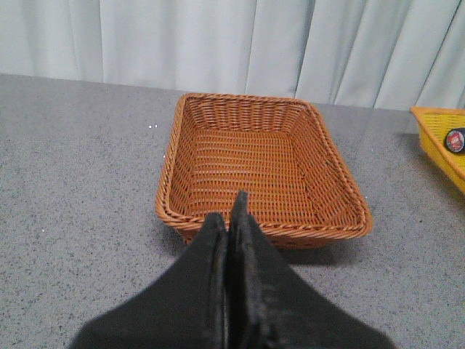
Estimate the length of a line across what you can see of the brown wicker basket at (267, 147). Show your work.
Physical size ≈ 24.2 cm
Edges: (163, 165), (351, 176)
Size in the image = √((351 − 163)² + (176 − 165)²) = 188 px
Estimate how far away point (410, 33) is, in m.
0.743
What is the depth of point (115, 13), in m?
0.703
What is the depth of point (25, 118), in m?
0.632
